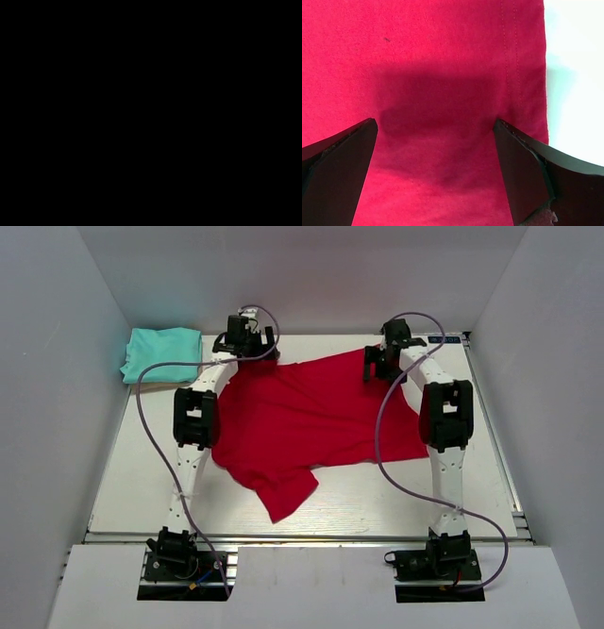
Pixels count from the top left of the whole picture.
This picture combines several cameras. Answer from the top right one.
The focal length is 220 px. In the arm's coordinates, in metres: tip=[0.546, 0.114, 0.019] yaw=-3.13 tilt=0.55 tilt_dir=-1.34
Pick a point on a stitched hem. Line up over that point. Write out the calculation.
Stitched hem: pixel (511, 46)
Spot straight below the gripper: (436, 121)
Error right in the image ≈ 0.046 m
Error up in the image ≈ 0.052 m
Image right, in the arm's axes = (cos(yaw), sin(yaw)) = (cos(-3.13), sin(-3.13)) = (-1.000, -0.012)
Image up, in the arm's axes = (-sin(yaw), cos(yaw)) = (0.012, -1.000)
Move = error right × image right + error up × image up = 0.046 × (-1.000, -0.012) + 0.052 × (0.012, -1.000) = (-0.045, -0.053) m
Goal = tip + move = (0.546, 0.114) + (-0.045, -0.053) = (0.501, 0.061) m
Distance to move = √((-0.045)² + (-0.053)²) = 0.070 m
Lined up before moving (within 0.02 m)? 0.070 ≥ 0.02, so no
